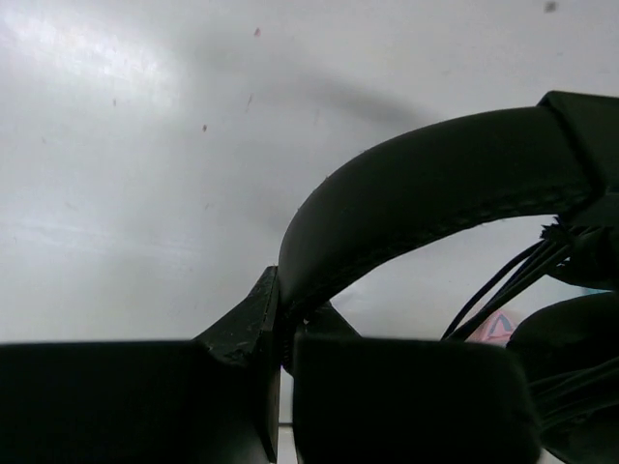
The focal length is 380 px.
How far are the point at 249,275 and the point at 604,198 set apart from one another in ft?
1.190

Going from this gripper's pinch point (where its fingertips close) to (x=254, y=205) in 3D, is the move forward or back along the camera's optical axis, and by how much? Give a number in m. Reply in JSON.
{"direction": "forward", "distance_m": 0.227}

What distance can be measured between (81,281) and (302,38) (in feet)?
0.995

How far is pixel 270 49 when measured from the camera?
1.069 ft

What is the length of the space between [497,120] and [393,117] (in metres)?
0.323

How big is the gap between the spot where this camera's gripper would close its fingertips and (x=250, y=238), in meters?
0.245

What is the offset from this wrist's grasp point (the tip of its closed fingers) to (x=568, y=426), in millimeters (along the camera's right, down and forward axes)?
(115, 64, 8)

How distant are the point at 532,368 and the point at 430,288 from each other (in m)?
0.317

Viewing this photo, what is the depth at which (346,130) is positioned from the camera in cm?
37.2

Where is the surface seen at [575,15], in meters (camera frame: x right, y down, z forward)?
(0.275, -0.227, 0.389)

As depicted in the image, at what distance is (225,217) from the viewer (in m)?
0.372

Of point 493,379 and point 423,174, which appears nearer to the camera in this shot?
point 493,379

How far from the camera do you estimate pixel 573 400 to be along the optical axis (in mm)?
153

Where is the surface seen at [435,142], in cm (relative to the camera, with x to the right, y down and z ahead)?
(2.5, -1.9, 7.6)

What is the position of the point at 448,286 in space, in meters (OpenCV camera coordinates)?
(0.177, 0.065, 0.483)

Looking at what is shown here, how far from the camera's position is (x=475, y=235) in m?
0.464

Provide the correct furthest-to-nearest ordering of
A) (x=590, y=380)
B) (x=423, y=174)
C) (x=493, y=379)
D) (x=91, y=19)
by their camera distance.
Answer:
(x=91, y=19), (x=590, y=380), (x=423, y=174), (x=493, y=379)

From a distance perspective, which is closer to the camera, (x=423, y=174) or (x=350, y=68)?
(x=423, y=174)

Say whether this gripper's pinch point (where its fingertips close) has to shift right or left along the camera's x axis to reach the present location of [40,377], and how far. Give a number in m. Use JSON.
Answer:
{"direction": "left", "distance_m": 0.017}

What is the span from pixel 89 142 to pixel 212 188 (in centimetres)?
10.8

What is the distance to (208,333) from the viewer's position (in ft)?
0.281

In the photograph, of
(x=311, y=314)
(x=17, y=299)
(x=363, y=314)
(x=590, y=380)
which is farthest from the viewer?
(x=363, y=314)

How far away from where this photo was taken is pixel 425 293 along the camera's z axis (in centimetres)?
47.7

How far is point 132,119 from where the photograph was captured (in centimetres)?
31.8

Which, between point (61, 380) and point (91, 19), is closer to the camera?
point (61, 380)

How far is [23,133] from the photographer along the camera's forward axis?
0.988 ft

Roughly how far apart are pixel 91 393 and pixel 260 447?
5.8 cm
